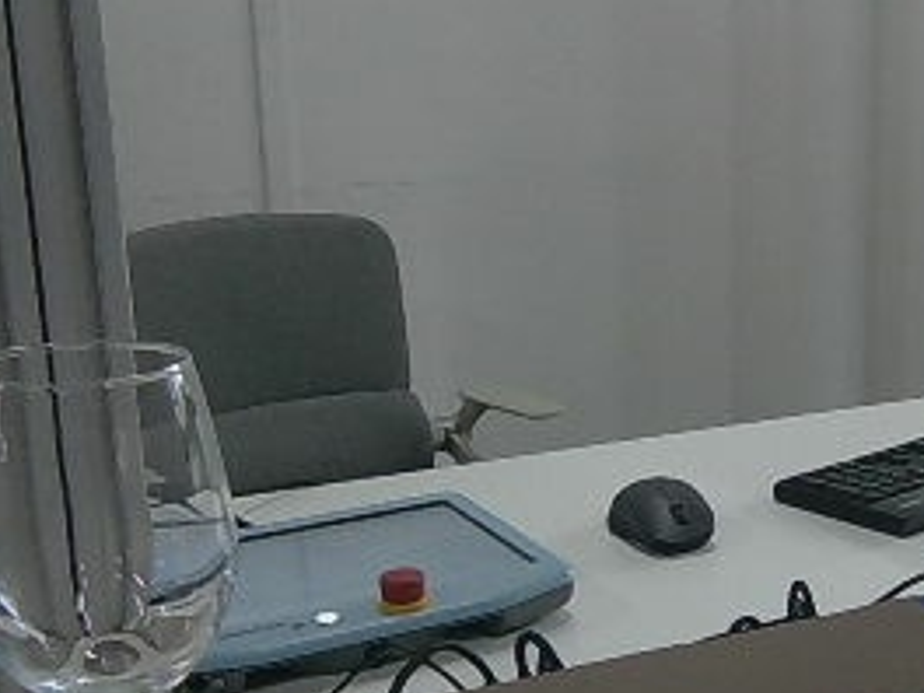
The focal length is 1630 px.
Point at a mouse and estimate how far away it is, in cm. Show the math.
Location: (663, 516)
Edges: (610, 516), (712, 516)
Size in pixels = 712 − 610 = 102 px
True size ≈ 8.1 cm
Depth = focal length × true size / size in pixels = 1630 × 8.1 / 102 = 129.4 cm
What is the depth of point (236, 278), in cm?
216.7
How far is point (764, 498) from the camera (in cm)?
136.7
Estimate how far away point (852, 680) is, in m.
0.729
